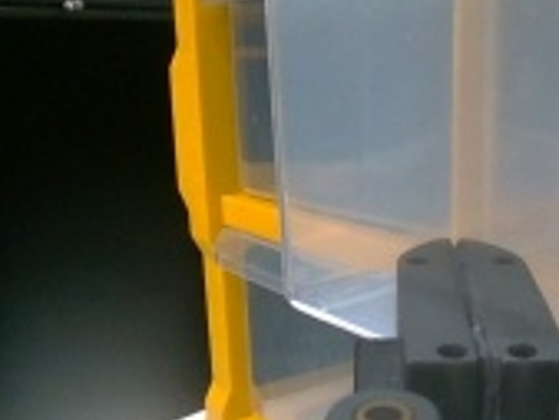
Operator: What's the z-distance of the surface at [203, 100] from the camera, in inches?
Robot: 11.0 inches
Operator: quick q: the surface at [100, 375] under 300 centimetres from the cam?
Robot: yes
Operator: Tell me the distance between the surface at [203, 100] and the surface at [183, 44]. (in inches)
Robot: 0.9 inches
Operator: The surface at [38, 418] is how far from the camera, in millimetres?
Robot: 1258 millimetres
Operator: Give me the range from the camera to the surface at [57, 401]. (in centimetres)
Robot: 127.7 centimetres
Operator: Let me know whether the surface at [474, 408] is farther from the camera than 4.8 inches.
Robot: no
